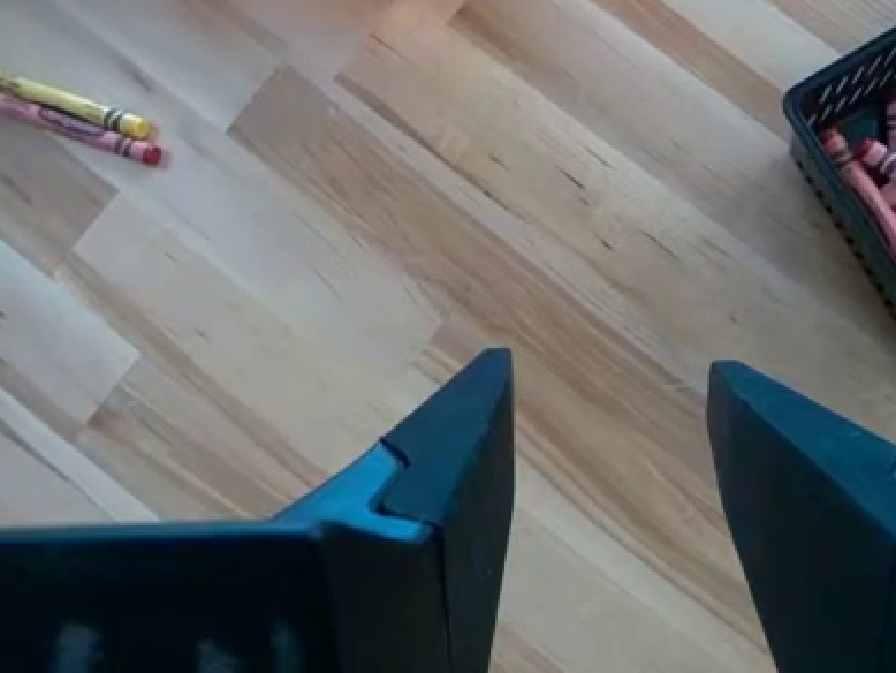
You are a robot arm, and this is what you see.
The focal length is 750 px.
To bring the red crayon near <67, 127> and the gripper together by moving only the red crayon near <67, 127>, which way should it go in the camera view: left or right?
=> right
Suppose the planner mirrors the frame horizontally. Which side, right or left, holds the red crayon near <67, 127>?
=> right
